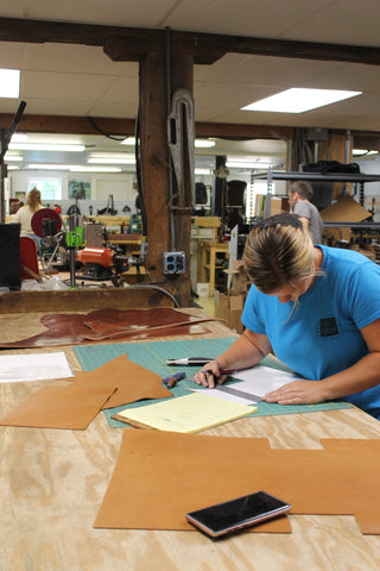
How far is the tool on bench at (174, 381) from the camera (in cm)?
166.3
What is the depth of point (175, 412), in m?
1.403
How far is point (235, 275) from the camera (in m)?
5.375
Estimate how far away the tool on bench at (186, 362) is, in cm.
186.9
